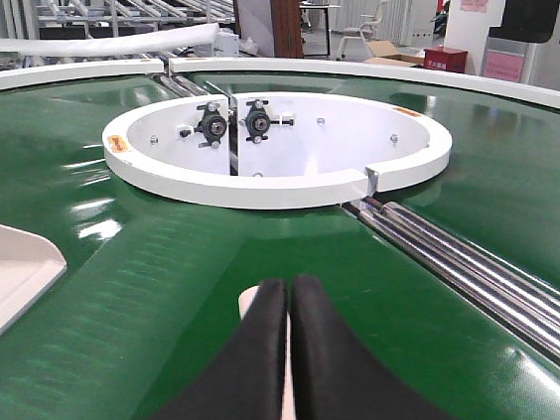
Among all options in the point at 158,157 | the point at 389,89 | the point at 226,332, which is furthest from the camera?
the point at 389,89

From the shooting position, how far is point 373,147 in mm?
1104

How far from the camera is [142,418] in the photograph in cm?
36.0

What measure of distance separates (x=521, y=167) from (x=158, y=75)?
108.8 centimetres

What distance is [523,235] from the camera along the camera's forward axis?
63.8cm

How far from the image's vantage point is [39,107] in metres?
1.135

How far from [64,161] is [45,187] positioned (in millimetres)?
109

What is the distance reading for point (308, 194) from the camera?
0.669m

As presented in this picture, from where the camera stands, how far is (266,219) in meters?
0.650

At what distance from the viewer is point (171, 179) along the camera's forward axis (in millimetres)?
678

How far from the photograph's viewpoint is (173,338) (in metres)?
0.441

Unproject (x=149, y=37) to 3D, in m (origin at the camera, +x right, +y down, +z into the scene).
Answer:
(-0.506, -0.673, 1.900)

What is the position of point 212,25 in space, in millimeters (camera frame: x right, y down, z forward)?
(-271, -751, 1977)

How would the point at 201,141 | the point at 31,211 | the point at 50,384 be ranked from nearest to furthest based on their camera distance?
the point at 50,384
the point at 31,211
the point at 201,141

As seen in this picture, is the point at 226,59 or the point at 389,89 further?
the point at 226,59

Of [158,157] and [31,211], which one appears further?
[158,157]

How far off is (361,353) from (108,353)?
38.3 centimetres

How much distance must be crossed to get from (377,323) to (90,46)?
70.37 inches

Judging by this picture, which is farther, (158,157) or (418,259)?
(158,157)

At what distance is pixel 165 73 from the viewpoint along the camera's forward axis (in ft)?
5.043

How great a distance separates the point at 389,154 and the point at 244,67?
2.509 ft

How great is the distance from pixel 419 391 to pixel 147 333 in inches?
9.25

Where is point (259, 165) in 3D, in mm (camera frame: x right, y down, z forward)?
(-49, -111, 1210)
